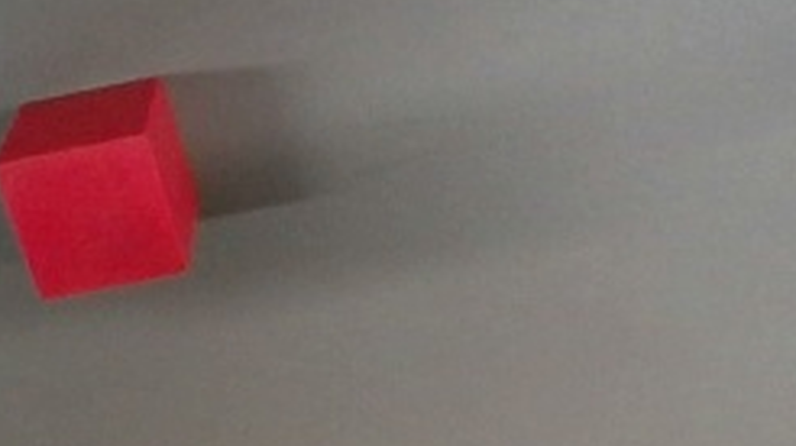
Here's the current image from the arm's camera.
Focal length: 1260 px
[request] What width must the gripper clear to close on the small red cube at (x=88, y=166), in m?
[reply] It measures about 0.041 m.
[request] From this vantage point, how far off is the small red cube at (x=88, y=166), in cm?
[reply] 26.5 cm, roughly.
